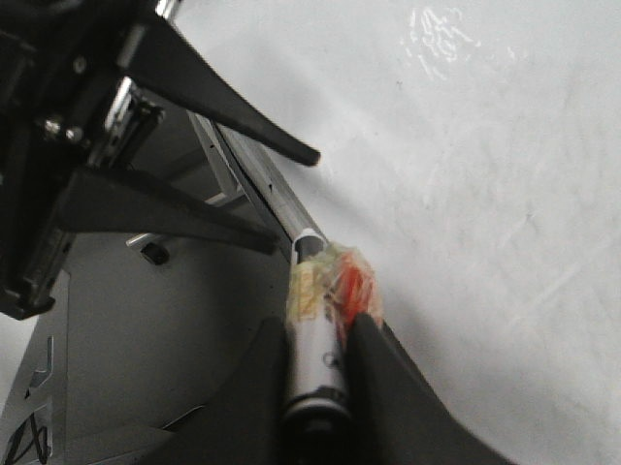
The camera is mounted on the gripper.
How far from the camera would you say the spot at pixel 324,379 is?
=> Around 0.092m.
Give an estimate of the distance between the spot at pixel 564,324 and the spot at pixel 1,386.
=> Around 0.439m.
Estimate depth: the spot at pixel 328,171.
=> Around 0.280m.
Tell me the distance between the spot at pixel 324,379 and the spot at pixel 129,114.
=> Around 0.135m.
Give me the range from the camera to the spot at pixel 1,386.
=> Around 0.410m.
